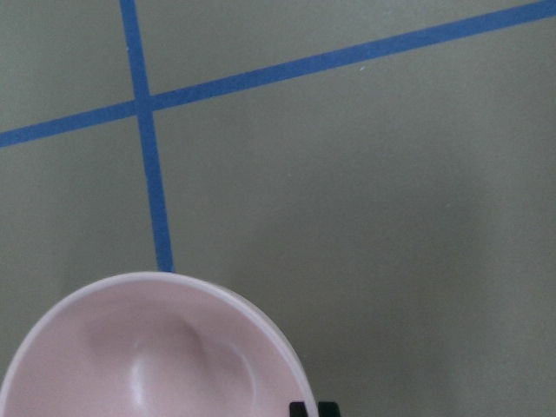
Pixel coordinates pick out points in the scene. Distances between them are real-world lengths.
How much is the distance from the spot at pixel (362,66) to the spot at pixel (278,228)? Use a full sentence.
The distance separating the spot at pixel (362,66) and the spot at pixel (278,228) is roughly 10.1 centimetres.
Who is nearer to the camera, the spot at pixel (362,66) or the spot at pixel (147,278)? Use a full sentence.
Of the spot at pixel (147,278) and the spot at pixel (362,66), the one nearer the lens is the spot at pixel (147,278).
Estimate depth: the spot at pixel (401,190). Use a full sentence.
The distance from the camera to the spot at pixel (401,190) is 21.3 centimetres.
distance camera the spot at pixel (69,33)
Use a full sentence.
The distance between the lens and the spot at pixel (69,33) is 25.6 centimetres.
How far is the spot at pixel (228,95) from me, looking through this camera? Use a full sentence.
The camera sees the spot at pixel (228,95) at a depth of 23.4 centimetres.
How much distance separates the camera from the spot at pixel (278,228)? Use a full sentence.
In this image, the depth of the spot at pixel (278,228) is roughly 22.3 centimetres.
